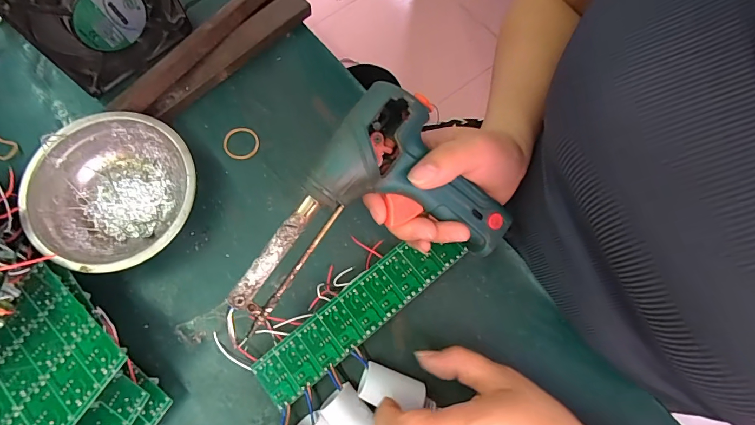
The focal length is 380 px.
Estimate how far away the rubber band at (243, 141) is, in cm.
35.2
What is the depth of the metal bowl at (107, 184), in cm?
31.3
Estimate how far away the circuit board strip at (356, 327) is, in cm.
29.9
